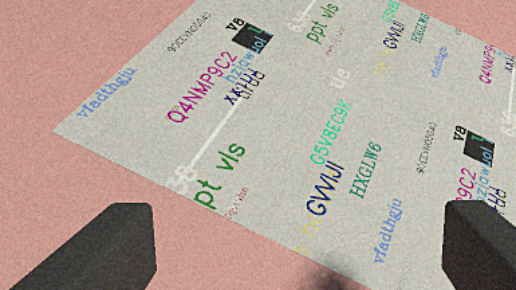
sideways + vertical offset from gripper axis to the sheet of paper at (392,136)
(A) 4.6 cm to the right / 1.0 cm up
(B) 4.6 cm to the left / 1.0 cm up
A
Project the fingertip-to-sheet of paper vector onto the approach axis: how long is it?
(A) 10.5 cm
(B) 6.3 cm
A
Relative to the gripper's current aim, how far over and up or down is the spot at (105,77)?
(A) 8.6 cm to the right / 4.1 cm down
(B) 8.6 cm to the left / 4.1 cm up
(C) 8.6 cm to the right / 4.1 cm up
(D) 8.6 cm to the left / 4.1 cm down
B
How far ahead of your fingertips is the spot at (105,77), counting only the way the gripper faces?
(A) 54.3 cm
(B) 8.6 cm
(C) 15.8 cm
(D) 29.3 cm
B
